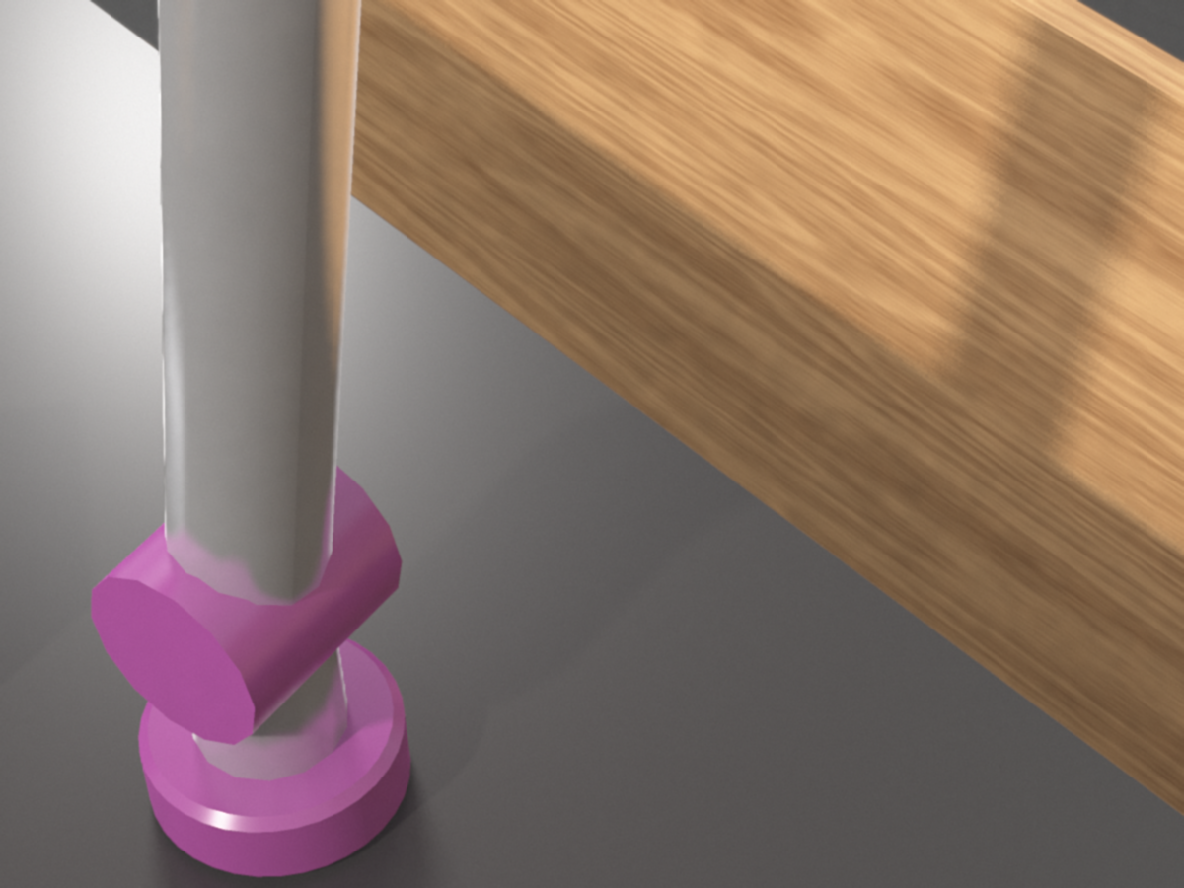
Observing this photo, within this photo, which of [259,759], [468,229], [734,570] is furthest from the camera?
[468,229]

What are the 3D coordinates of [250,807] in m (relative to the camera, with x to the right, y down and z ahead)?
(-0.126, 0.134, 1.202)

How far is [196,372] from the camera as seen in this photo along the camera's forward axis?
3.432 feet

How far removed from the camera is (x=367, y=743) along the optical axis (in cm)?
122.1

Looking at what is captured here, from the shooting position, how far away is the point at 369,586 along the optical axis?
1.173m

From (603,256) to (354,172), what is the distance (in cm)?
24.2

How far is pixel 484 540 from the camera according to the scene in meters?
1.339

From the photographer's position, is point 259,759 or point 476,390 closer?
point 259,759

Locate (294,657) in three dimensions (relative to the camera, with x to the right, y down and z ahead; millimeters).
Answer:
(-105, 75, 1150)

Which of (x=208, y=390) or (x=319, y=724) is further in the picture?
(x=319, y=724)

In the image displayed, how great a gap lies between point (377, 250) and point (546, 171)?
0.338 meters

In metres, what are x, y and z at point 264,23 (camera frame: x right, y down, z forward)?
(-0.092, -0.119, 0.918)

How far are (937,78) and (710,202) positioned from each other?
22.9 centimetres

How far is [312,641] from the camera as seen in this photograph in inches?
45.49

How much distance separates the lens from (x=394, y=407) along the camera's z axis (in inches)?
54.93

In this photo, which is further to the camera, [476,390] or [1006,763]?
[476,390]

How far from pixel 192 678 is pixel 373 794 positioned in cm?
9.8

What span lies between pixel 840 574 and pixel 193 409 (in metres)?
0.350

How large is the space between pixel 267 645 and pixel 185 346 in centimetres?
14.2

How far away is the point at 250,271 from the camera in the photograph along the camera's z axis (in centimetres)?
100.1

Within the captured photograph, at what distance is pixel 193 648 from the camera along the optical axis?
113.9 centimetres

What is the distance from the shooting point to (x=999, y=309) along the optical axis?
5.014ft

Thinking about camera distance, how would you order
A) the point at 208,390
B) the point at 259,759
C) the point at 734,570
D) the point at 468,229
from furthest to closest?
the point at 468,229 > the point at 734,570 > the point at 259,759 > the point at 208,390
